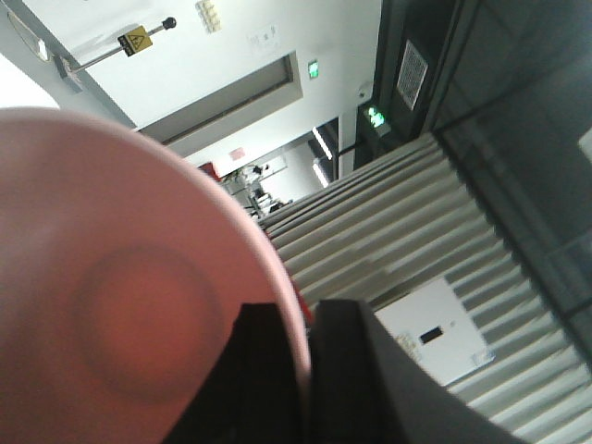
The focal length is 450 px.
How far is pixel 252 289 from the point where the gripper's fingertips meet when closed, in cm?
3.5

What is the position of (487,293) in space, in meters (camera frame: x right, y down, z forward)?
(1.452, 0.613, 3.420)

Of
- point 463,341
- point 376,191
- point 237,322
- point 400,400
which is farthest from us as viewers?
point 376,191

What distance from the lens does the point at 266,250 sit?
100 mm

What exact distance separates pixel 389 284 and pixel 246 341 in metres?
3.579

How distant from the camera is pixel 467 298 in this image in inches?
134.28

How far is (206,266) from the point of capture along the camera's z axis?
157mm

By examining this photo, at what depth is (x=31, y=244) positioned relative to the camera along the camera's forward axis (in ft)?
0.486

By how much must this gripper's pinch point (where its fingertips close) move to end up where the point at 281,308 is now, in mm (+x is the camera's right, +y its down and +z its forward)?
(-5, -12, -22)

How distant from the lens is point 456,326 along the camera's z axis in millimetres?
2817

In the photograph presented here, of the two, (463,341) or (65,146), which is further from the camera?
(463,341)

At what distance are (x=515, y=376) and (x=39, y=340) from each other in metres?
3.529

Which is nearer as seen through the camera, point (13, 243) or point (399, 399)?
point (399, 399)

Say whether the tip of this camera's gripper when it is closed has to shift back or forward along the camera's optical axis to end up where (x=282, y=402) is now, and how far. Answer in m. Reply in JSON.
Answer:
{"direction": "back", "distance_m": 0.039}

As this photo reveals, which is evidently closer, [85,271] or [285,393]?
[285,393]

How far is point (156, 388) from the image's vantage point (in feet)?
0.530

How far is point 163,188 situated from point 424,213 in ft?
12.347

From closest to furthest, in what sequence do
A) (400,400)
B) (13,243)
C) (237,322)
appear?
(400,400) < (237,322) < (13,243)

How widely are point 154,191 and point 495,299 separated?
3642 millimetres

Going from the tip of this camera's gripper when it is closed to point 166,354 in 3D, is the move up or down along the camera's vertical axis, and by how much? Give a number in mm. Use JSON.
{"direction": "down", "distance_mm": 19}

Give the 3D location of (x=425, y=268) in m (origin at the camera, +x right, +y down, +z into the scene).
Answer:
(1.037, 0.447, 3.569)

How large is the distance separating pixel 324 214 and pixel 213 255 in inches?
146.11

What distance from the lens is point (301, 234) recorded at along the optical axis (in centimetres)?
382.8

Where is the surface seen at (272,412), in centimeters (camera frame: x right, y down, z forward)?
(-0.3, 3.3, 7.5)

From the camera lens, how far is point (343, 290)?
140.55 inches

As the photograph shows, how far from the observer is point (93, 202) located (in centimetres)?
14.5
